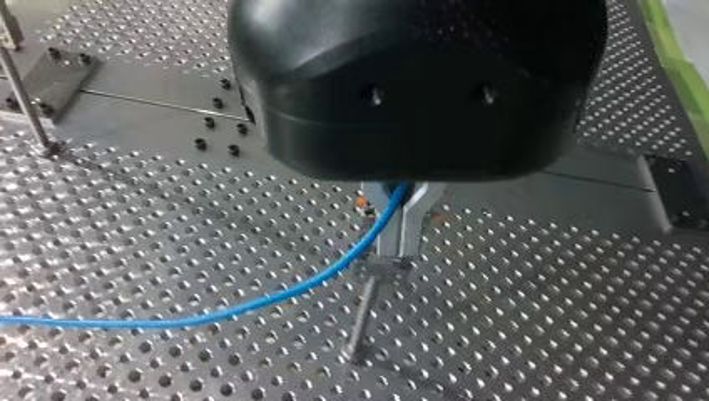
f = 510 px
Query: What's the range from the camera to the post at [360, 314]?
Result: I'd say 0.32 m.
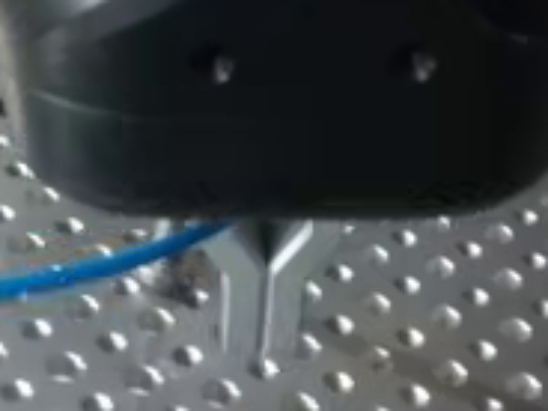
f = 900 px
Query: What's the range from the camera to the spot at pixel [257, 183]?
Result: I'd say 0.09 m.
